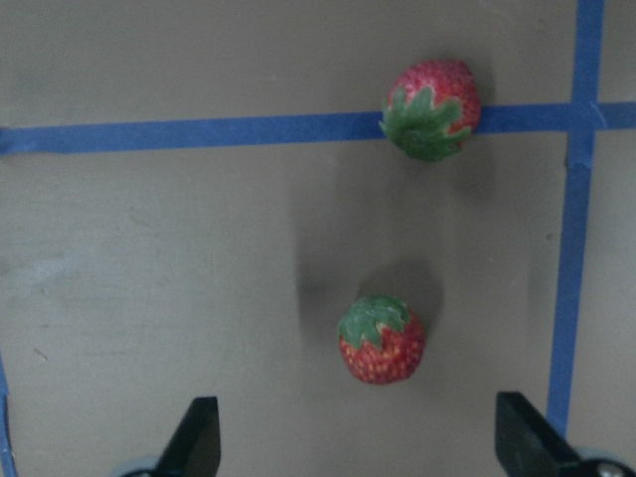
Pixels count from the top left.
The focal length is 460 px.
**Question:** How far do I shift left or right to line up with the strawberry at 431,109 (millimetres)?
**Answer:** 22 millimetres right

**Question:** What is the up/down distance the TCP must travel in the tool frame to align with the strawberry at 431,109 (millimetres)?
**Answer:** 99 millimetres up

